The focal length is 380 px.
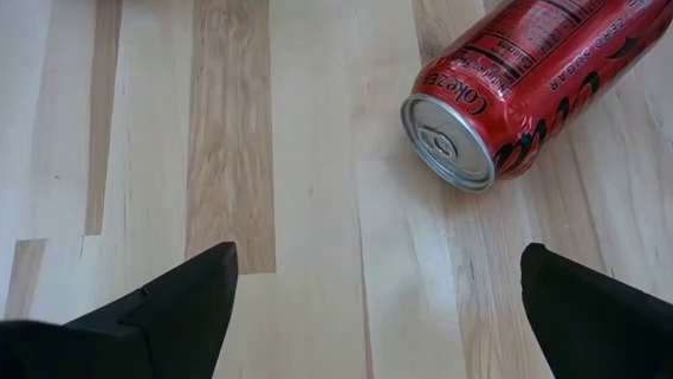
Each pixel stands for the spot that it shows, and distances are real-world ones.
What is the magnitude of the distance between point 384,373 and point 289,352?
4.5cm

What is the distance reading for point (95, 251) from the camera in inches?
7.67

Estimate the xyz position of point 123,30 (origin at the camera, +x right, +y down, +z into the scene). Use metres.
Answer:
(-0.127, -0.095, 0.231)

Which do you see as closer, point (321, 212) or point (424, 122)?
point (424, 122)

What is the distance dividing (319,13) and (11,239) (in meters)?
0.207

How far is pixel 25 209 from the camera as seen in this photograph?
0.664ft

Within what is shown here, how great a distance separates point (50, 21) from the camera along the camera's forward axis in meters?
0.234

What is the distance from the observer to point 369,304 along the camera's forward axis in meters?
0.183

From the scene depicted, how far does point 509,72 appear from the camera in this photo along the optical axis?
14.6 centimetres

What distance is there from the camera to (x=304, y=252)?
19.1cm

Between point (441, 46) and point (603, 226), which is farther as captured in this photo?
point (441, 46)

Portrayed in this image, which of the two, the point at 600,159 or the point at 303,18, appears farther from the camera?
the point at 303,18

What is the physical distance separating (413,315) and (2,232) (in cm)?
21.3

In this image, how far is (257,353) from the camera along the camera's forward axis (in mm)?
178

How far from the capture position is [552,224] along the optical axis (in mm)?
191

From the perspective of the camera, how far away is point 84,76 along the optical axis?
0.223m

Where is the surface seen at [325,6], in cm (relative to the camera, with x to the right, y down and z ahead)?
(-0.6, -11.0, 23.2)

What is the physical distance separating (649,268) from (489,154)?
114mm

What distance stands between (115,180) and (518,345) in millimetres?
219

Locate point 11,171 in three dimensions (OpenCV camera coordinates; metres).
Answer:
(-0.175, -0.010, 0.209)

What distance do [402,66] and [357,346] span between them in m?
0.152
